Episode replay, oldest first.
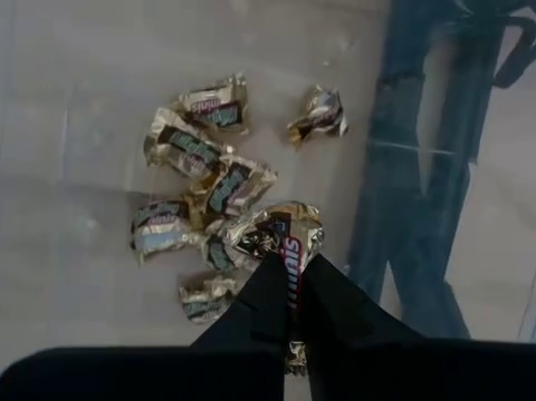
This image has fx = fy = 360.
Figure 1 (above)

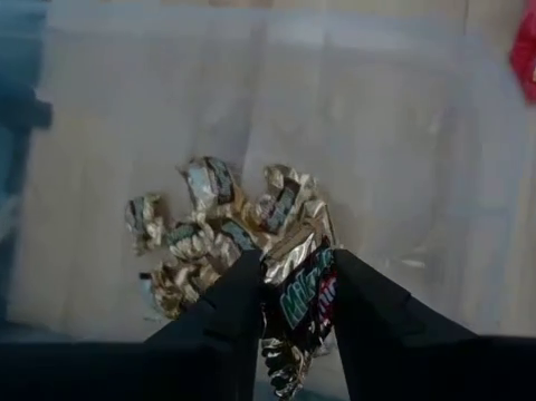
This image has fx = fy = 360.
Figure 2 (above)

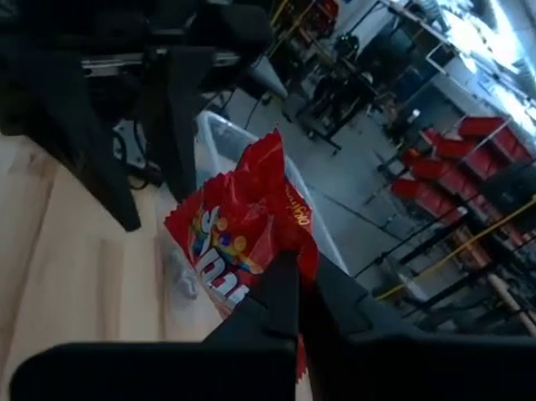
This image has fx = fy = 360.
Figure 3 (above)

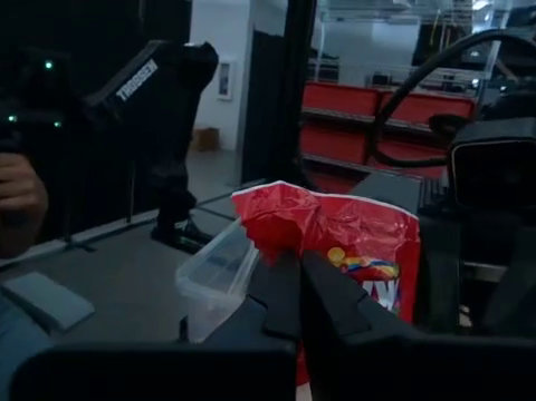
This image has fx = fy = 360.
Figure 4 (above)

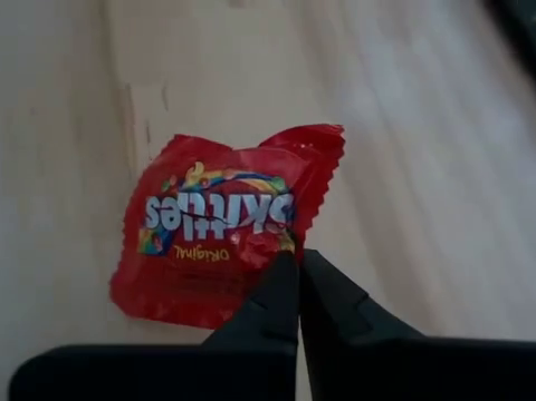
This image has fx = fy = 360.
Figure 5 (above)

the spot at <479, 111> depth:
29.7cm
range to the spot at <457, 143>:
26.3cm
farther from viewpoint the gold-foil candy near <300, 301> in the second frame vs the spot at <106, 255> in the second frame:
The spot at <106, 255> in the second frame
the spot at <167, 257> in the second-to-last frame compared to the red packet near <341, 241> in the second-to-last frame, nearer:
The red packet near <341, 241> in the second-to-last frame
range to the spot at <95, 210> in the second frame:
28.9cm
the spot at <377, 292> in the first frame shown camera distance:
28.0cm
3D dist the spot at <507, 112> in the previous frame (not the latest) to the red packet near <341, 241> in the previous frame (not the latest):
21.8cm
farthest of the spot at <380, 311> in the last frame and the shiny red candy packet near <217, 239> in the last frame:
The shiny red candy packet near <217, 239> in the last frame
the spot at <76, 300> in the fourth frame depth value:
86.1cm
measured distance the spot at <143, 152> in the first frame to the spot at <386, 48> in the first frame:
17.7cm
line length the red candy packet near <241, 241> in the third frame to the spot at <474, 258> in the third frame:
356.6cm
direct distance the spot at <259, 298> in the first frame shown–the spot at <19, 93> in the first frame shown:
21.5cm
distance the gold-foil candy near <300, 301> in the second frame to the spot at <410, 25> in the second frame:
23.0cm
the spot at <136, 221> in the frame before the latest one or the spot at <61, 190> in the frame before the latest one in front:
The spot at <61, 190> in the frame before the latest one
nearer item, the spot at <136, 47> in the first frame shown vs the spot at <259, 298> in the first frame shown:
The spot at <259, 298> in the first frame shown
